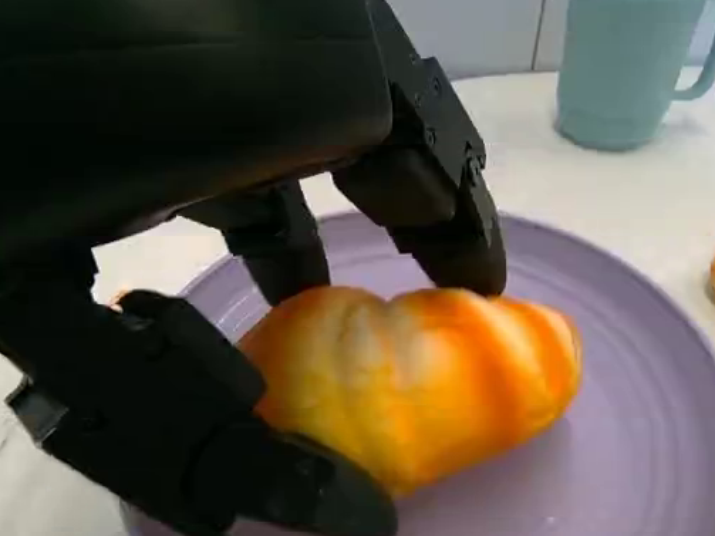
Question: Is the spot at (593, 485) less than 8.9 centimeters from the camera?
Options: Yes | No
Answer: No

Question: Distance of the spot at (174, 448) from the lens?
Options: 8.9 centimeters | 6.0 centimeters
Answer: 8.9 centimeters

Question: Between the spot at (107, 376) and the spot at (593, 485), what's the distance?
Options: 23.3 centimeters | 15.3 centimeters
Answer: 15.3 centimeters

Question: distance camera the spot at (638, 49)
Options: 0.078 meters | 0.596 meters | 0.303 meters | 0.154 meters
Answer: 0.303 meters

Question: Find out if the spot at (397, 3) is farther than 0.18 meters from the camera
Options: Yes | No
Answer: Yes

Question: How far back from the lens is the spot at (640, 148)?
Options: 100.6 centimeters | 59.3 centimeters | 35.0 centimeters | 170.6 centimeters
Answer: 35.0 centimeters

